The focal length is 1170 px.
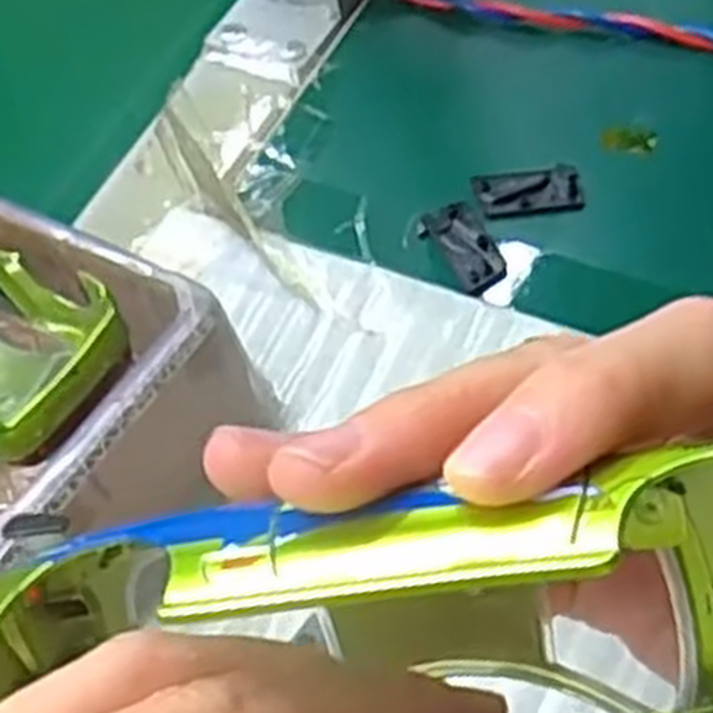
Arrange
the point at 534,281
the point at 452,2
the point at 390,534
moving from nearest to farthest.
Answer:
the point at 390,534 → the point at 534,281 → the point at 452,2

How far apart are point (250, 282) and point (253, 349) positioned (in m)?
0.03

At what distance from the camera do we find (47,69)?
696 millimetres

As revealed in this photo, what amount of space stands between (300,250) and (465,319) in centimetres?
5.9

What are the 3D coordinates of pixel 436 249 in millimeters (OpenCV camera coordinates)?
(25, -33, 371)

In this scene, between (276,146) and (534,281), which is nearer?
(534,281)

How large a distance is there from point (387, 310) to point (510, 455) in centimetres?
22.8

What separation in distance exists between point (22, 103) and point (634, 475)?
633mm

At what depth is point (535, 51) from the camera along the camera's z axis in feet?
1.38

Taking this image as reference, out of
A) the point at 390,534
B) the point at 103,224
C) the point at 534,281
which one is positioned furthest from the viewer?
the point at 103,224

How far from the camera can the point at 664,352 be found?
13.6 cm

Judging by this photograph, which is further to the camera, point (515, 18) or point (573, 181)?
point (515, 18)

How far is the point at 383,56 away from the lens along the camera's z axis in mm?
426

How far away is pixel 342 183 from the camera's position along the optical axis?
390 millimetres

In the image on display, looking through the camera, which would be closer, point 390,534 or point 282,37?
point 390,534

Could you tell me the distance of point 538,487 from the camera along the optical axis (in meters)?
0.13

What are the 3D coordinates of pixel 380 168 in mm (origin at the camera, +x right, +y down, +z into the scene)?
(8, -61, 393)

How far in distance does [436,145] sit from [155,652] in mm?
279

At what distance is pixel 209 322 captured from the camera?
0.30 m

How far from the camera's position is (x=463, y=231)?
0.37m

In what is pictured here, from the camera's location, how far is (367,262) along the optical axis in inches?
14.50

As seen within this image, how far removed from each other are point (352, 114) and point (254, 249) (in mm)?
68

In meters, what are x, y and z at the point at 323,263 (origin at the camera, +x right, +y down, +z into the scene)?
(-0.010, -0.028, 0.369)
